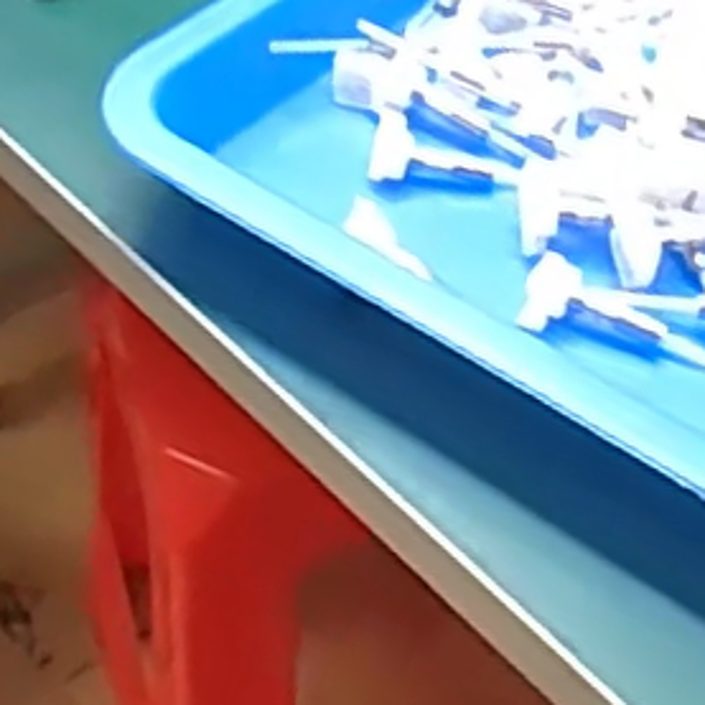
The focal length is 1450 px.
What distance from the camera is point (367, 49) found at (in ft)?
1.408

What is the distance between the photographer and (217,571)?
725 mm

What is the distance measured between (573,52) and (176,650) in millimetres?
441

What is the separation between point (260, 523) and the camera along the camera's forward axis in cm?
71.4

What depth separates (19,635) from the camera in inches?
46.68

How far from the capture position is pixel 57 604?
47.02 inches

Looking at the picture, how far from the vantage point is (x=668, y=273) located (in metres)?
0.380

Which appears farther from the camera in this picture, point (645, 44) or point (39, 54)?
point (39, 54)

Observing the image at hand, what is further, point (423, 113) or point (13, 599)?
point (13, 599)

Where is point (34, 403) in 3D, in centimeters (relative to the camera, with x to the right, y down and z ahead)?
(-30.3, 4.8, 139.7)

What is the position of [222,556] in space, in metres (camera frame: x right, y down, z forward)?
(-0.063, 0.099, 0.719)

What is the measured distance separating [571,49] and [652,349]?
0.335 feet

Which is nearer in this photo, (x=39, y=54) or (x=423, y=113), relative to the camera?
(x=423, y=113)

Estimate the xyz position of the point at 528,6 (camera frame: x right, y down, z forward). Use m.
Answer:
(0.055, -0.108, 0.444)

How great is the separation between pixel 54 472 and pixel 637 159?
90.2cm

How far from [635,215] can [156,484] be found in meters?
0.397

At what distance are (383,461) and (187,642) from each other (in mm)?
430

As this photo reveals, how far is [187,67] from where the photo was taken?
0.409 metres

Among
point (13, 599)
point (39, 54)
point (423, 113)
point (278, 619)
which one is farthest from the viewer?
point (13, 599)

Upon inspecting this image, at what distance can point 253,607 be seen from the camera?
29.47 inches

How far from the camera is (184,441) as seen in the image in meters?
0.702

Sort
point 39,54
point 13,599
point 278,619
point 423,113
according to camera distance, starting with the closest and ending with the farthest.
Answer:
point 423,113
point 39,54
point 278,619
point 13,599

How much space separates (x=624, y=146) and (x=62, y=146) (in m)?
0.167
